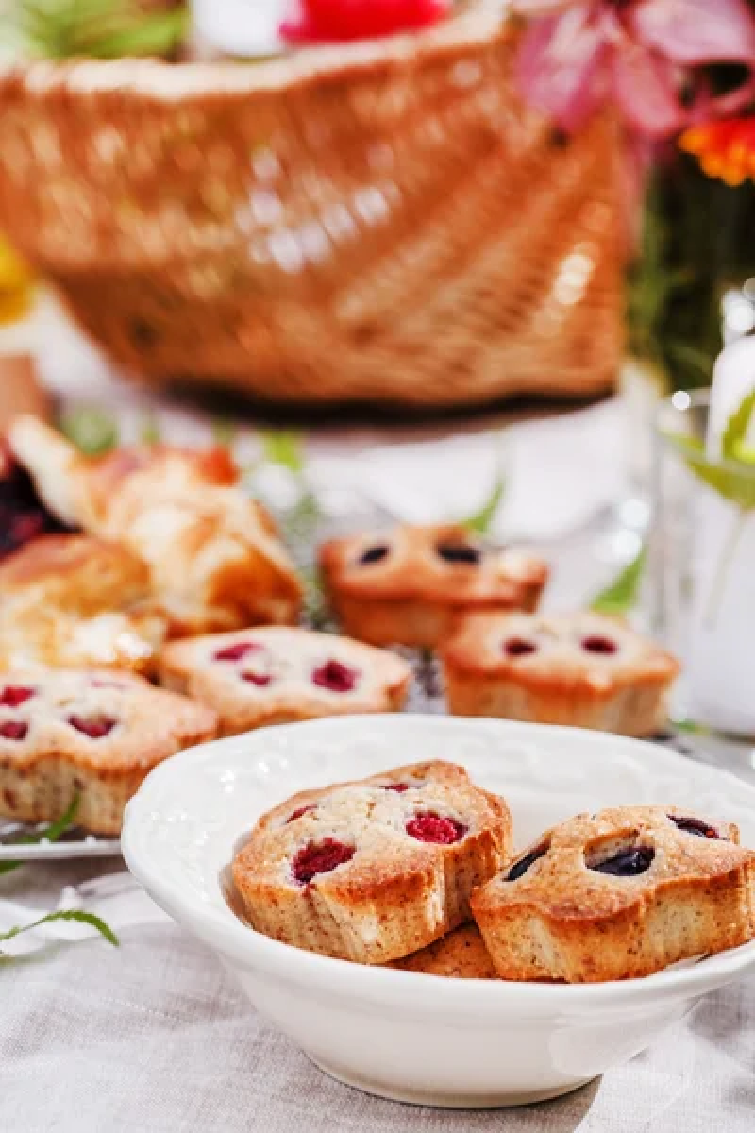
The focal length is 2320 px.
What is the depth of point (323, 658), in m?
0.79
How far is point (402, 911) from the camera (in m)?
0.60
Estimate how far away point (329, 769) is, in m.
0.68
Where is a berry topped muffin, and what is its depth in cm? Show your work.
Position in the image: (372, 862)
Edge pixels: (242, 901), (510, 822)
Size in the image = √((510 - 242)² + (901 - 822)²) = 279 px
Physical size ≈ 7.5 cm
Distance from the camera = focal length × physical size / size in the image = 2320 × 7.5 / 279 = 62.4 cm
